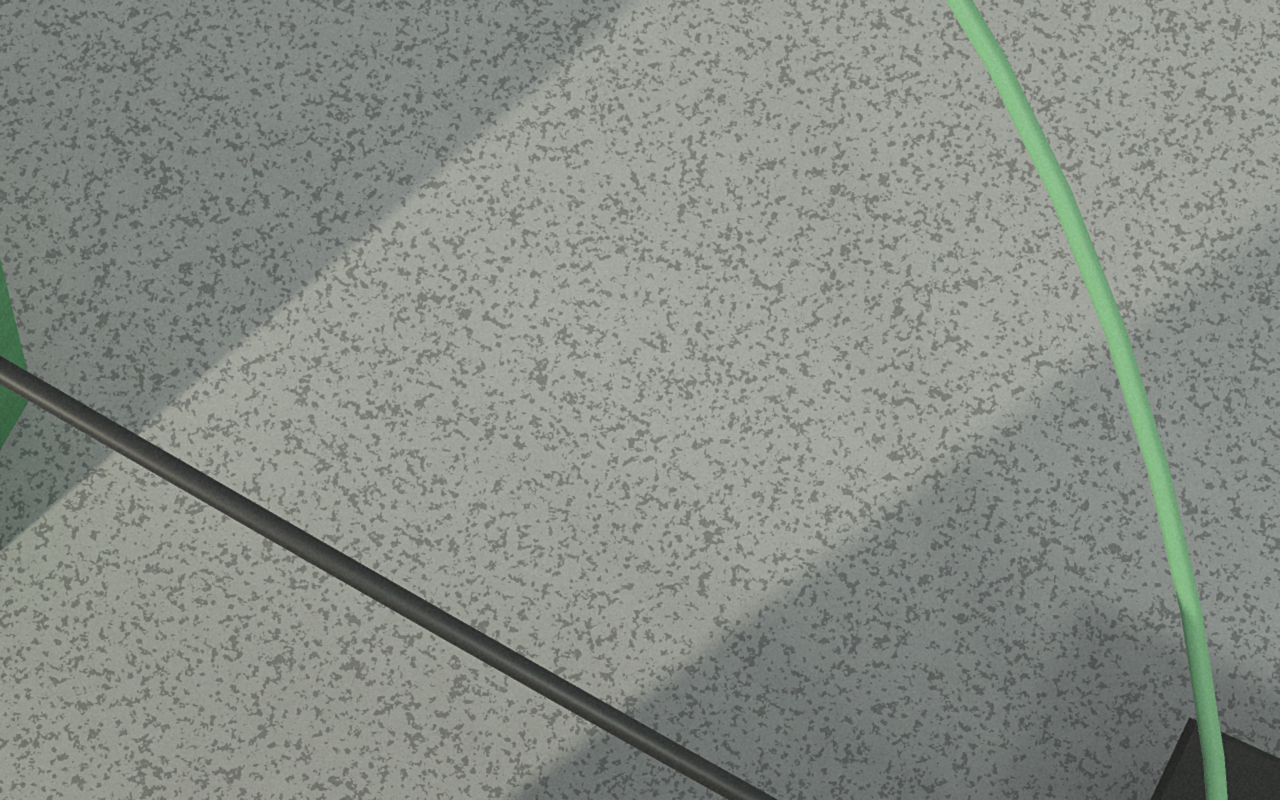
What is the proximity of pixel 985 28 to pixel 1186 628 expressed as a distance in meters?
0.135

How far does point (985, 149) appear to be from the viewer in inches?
42.79

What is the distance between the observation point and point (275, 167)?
1.082 m

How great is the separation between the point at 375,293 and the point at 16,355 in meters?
0.083

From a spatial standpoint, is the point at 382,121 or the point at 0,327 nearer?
the point at 0,327

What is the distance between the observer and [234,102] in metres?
1.089

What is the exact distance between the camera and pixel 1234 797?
98.5 cm

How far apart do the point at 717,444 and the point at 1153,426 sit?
0.583ft

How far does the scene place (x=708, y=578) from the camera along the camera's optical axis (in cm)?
104.5

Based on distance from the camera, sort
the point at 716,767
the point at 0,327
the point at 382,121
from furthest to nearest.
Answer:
the point at 382,121
the point at 0,327
the point at 716,767

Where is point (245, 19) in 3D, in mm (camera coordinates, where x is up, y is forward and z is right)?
(85, 1097, -88)

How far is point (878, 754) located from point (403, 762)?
0.326 ft

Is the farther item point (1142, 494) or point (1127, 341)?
point (1142, 494)

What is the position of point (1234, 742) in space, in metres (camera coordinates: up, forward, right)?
(-0.069, 0.990, 0.120)

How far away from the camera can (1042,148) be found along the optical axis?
864 mm

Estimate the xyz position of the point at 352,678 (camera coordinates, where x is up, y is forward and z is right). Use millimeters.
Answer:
(-59, 1035, -60)

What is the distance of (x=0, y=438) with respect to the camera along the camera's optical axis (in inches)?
41.29

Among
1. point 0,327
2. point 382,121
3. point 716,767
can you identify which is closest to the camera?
point 716,767

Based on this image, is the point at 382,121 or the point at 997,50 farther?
the point at 382,121

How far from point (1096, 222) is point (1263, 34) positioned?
61 millimetres

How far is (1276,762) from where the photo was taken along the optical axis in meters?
0.988

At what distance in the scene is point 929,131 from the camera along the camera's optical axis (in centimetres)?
108.8

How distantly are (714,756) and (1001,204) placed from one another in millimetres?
144
